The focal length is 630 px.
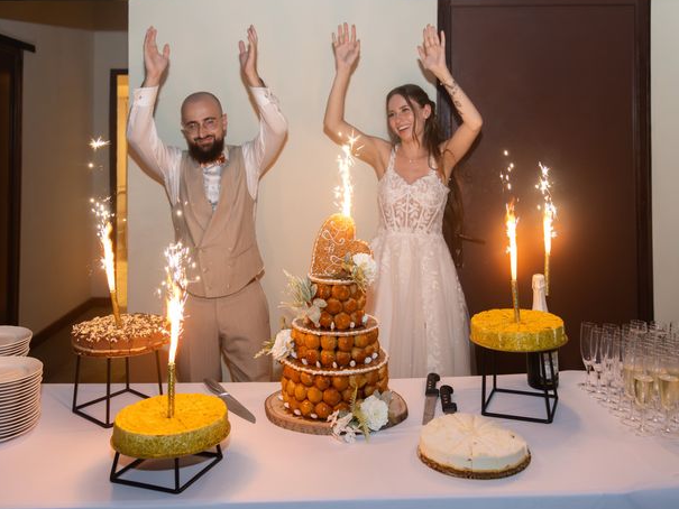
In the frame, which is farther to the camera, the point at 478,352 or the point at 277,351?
the point at 478,352

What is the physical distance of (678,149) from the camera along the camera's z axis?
370cm

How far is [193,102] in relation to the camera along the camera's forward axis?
3307mm

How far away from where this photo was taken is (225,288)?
10.8ft

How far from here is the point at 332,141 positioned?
145 inches

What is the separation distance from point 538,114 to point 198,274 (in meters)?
2.13

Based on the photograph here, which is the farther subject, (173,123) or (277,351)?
(173,123)

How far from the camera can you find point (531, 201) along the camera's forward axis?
3.69 meters

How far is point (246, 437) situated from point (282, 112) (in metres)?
2.38

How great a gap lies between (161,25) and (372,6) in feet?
4.00

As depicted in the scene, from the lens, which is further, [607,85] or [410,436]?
[607,85]

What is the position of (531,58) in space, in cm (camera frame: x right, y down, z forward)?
(111, -113, 365)

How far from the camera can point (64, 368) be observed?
4944 millimetres

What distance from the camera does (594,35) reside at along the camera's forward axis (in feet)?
12.0

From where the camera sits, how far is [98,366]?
5.18m

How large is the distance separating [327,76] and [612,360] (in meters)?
2.43

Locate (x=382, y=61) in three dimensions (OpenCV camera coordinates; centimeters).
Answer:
(25, -112, 366)

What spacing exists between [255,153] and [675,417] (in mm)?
2418

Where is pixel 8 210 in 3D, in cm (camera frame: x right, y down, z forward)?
(-263, -35, 501)

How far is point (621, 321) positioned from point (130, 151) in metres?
3.03

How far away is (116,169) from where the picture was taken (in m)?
6.87
